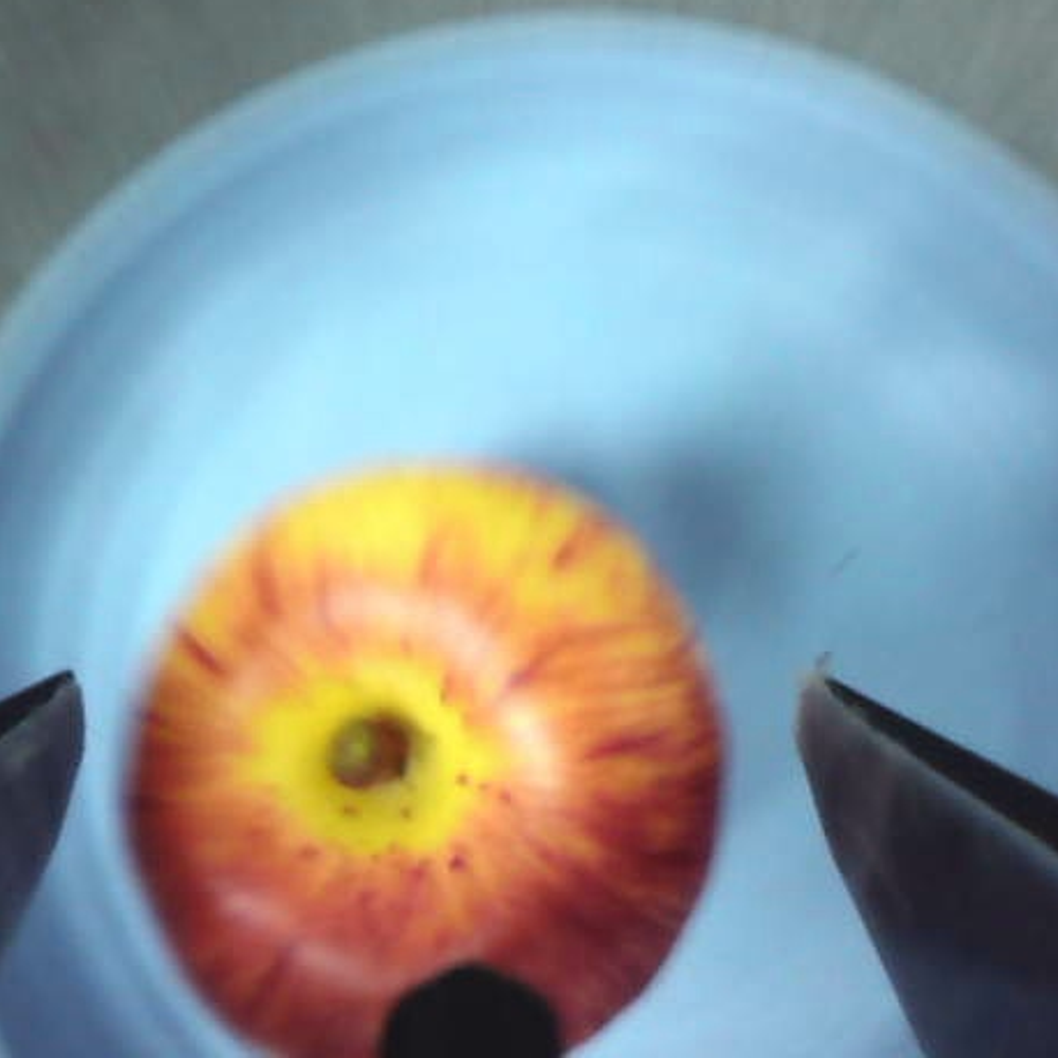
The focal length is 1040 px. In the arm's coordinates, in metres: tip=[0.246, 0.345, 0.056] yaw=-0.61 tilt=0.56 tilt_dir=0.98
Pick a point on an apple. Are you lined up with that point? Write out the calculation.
Apple: at (421, 779)
Spot straight below the gripper: (453, 701)
Error right in the image ≈ -0.003 m
Error up in the image ≈ -0.008 m
Image right, in the arm's axes = (cos(yaw), sin(yaw)) = (cos(-0.61), sin(-0.61)) = (0.820, -0.573)
Image up, in the arm's axes = (-sin(yaw), cos(yaw)) = (0.573, 0.820)
Move = error right × image right + error up × image up = -0.003 × (0.820, -0.573) + (-0.008) × (0.573, 0.820) = (-0.007, -0.005) m
Goal = tip + move = (0.246, 0.345) + (-0.007, -0.005) = (0.239, 0.340) m
Distance to move = √((-0.007)² + (-0.005)²) = 0.009 m
Lined up (within 0.02 m)? 0.009 < 0.02, so yes
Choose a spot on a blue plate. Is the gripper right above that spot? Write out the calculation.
Blue plate: at (712, 276)
Spot straight below the gripper: (453, 701)
Error right in the image ≈ 0.044 m
Error up in the image ≈ 0.072 m
Image right, in the arm's axes = (cos(yaw), sin(yaw)) = (cos(-0.61), sin(-0.61)) = (0.820, -0.573)
Image up, in the arm's axes = (-sin(yaw), cos(yaw)) = (0.573, 0.820)
Move = error right × image right + error up × image up = 0.044 × (0.820, -0.573) + 0.072 × (0.573, 0.820) = (0.077, 0.034) m
Goal = tip + move = (0.246, 0.345) + (0.077, 0.034) = (0.323, 0.379) m
Distance to move = √(0.077² + 0.034²) = 0.084 m
Lined up (within 0.02 m)? 0.084 ≥ 0.02, so no
